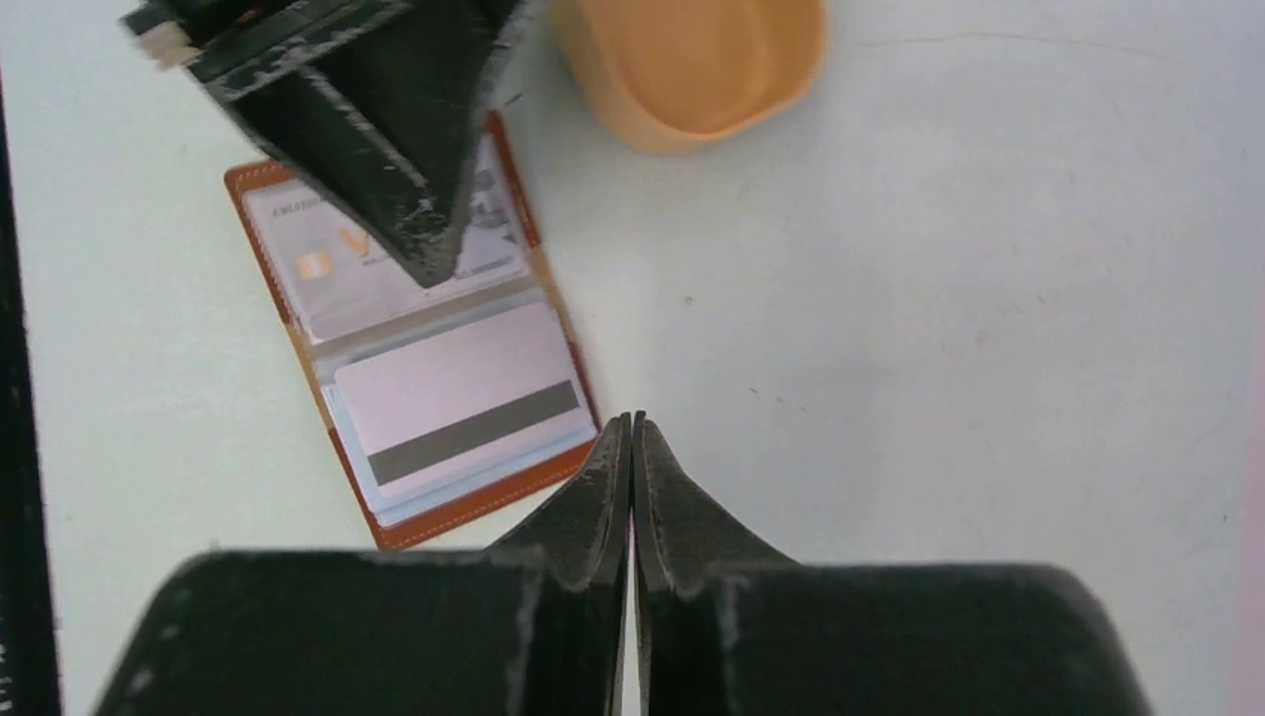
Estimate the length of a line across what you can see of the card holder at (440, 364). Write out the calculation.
Actual span ≈ 10.3 cm
Opposite edges: (300, 365), (548, 272)
Apparent span = √((548 − 300)² + (365 − 272)²) = 265 px
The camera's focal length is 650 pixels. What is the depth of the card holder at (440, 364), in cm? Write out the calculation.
Depth = focal length × actual span / apparent span = 650 × 10.3 / 265 = 25.3 cm
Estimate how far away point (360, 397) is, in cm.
24.5
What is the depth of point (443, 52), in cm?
15.0
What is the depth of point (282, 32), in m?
0.13
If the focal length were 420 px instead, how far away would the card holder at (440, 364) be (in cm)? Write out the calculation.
Depth = focal length × actual span / apparent span = 420 × 10.3 / 265 = 16.3 cm
